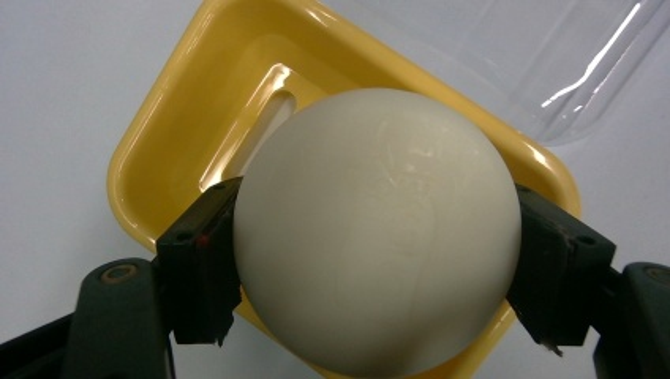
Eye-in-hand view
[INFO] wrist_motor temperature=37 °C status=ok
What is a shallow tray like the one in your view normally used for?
It is normally used for holding or carrying small items.

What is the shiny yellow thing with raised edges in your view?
A yellow plastic tray.

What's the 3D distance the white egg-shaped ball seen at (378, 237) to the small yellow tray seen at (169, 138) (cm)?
9.0cm

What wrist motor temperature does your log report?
The log reports a wrist motor temperature of 37 °C.

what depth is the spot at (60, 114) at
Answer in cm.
15.1cm

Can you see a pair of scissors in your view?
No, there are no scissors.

